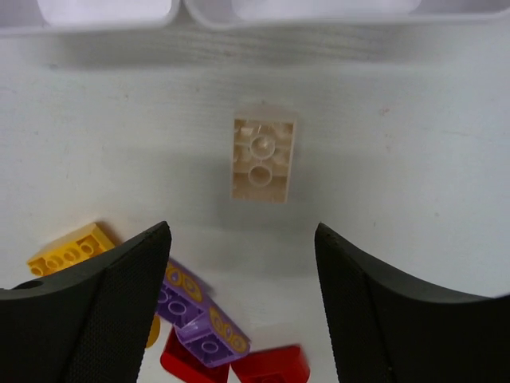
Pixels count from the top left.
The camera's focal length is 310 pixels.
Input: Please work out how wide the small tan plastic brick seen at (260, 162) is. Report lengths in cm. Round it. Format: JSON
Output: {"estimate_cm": 3}
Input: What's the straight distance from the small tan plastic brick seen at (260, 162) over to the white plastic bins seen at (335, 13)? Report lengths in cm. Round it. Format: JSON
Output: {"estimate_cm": 8}
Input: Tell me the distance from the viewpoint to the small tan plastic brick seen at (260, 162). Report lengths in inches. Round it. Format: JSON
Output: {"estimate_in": 6}
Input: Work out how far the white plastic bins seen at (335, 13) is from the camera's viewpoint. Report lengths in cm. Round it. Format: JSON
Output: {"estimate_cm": 15}
